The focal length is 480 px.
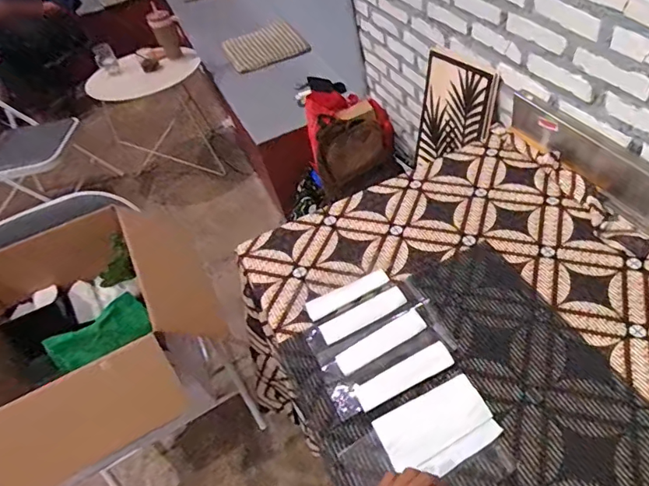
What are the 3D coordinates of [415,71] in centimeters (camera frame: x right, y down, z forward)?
(34.9, -64.6, 173.9)

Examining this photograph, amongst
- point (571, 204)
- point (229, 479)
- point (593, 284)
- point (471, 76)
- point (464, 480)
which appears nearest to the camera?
point (464, 480)

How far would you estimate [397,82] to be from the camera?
1.92m

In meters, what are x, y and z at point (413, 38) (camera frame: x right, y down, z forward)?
(0.327, -0.731, 1.652)

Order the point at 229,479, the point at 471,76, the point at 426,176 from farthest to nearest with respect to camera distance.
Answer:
the point at 229,479 → the point at 471,76 → the point at 426,176

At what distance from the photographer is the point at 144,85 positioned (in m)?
2.69

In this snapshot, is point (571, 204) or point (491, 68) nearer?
point (571, 204)

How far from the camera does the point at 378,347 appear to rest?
792 millimetres

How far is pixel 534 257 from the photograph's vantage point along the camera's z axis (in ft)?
2.83

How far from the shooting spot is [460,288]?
843 mm

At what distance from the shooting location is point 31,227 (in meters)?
1.42

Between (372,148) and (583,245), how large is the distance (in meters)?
1.06

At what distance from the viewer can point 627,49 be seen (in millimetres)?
779

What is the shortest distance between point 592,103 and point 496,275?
0.44m

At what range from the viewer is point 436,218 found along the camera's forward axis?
99.6cm

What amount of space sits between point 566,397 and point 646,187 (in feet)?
1.64

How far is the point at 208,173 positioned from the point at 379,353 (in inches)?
90.36

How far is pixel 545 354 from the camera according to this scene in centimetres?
72.0

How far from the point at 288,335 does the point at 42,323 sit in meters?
0.99

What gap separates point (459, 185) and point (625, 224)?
0.36m

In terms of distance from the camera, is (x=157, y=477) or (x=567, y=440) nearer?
(x=567, y=440)

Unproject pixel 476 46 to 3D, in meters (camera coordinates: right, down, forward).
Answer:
(0.427, -0.548, 1.255)
